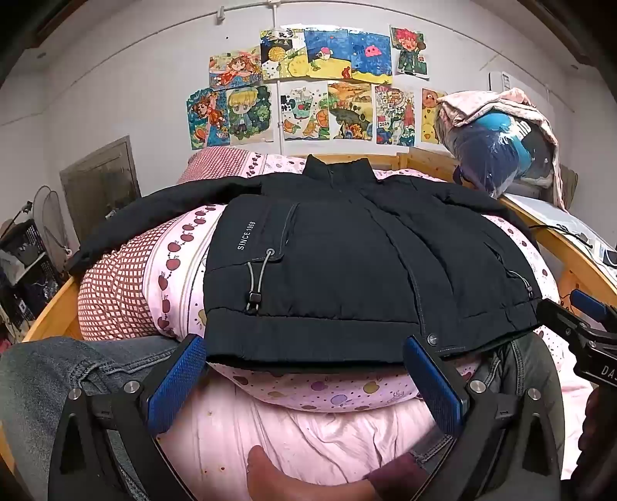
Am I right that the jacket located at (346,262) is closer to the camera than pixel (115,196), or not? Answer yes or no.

yes

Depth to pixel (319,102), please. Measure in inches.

42.0 in

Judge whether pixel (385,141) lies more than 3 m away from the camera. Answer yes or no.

no

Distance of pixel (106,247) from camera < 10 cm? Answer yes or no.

no

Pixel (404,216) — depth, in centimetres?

41.1 cm

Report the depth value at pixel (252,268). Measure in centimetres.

22.6 cm

